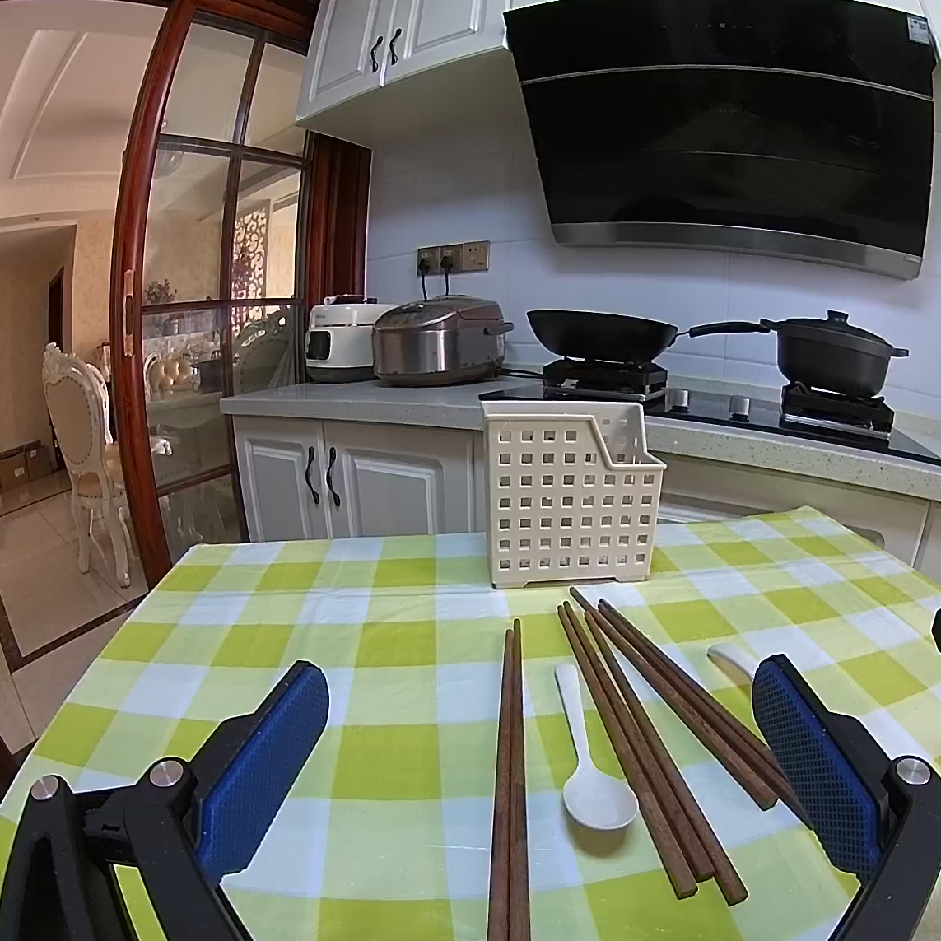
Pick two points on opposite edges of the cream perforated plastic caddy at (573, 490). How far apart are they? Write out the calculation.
Physical span ~ 14.2 cm
Edge pixels: (487, 493), (661, 487)
Span in pixels = sqrt((661 - 487)**2 + (493 - 487)**2) = 174 px
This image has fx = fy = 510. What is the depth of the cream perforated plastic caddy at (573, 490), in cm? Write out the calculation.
Distance = focal length * physical span / span in pixels = 510 * 14.2 / 174 = 41.6 cm
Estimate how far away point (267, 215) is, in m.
1.204
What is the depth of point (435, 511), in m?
0.929
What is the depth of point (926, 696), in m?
0.270
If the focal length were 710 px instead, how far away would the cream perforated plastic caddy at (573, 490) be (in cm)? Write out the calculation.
Distance = focal length * physical span / span in pixels = 710 * 14.2 / 174 = 57.9 cm
